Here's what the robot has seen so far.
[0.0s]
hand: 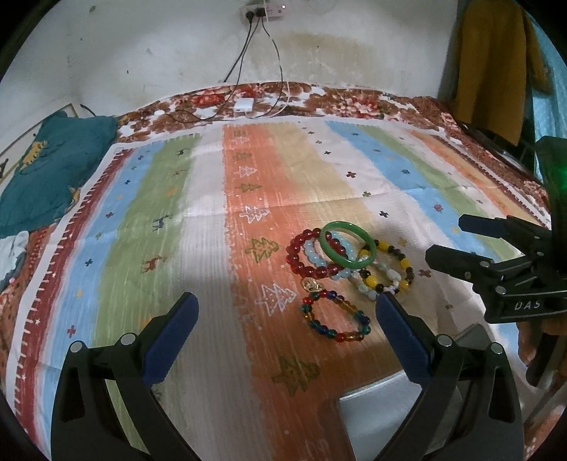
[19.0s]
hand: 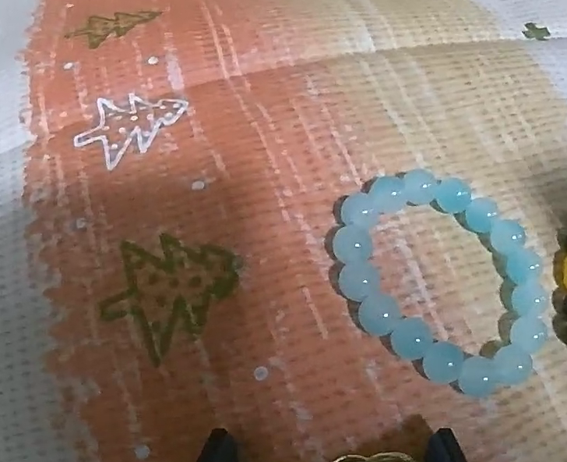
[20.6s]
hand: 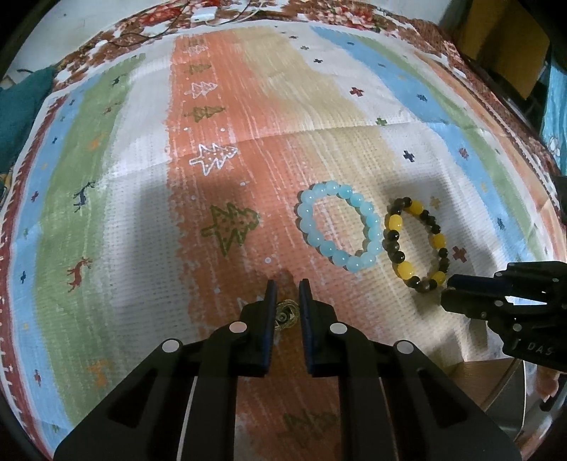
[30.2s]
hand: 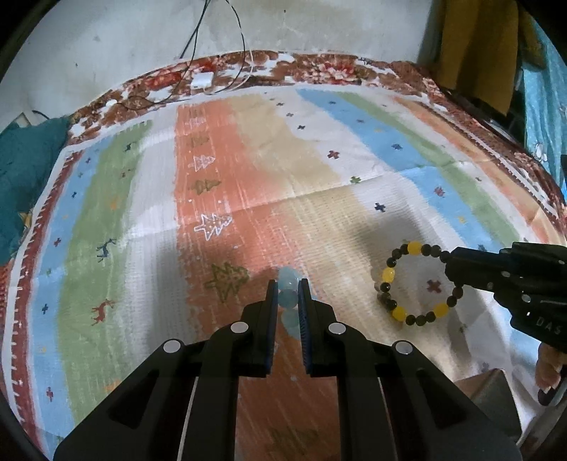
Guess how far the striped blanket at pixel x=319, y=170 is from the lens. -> 29.3 cm
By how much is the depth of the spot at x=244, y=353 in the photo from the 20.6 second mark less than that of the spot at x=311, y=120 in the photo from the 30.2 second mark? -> 32.5 cm
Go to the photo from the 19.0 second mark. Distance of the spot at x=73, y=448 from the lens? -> 11.1 cm
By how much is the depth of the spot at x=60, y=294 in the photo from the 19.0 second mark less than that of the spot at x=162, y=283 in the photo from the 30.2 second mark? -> 4.6 cm
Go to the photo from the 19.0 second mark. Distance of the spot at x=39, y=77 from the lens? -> 18.3 cm
